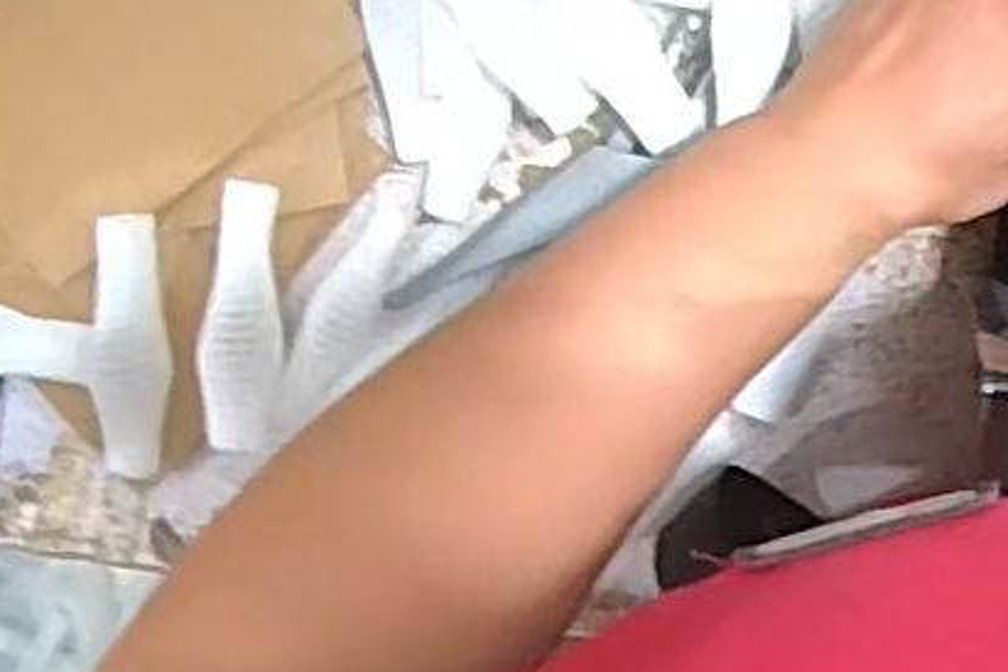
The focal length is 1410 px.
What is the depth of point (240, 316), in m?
0.480
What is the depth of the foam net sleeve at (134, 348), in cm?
48.9
